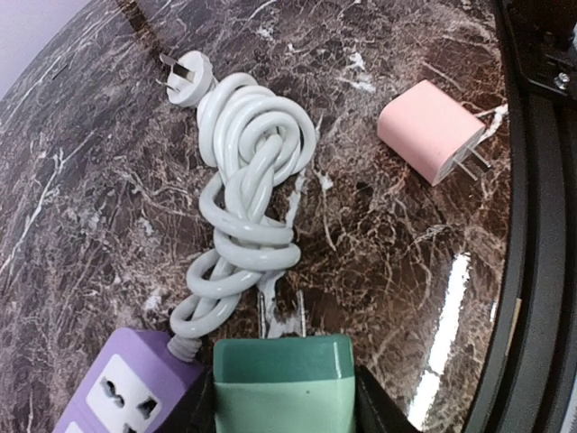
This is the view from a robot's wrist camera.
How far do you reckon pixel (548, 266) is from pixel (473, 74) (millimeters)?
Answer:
Somewhere around 139 millimeters.
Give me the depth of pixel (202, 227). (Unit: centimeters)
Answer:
Roughly 16.8 centimeters from the viewpoint.
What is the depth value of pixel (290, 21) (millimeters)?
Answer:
It's roughly 234 millimeters from the lens.
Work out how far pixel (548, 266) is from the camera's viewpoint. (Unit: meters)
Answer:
I'd estimate 0.116 meters.
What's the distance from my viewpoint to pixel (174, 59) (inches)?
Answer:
Its depth is about 9.7 inches.
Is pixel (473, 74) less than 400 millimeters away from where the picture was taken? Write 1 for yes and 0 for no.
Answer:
1
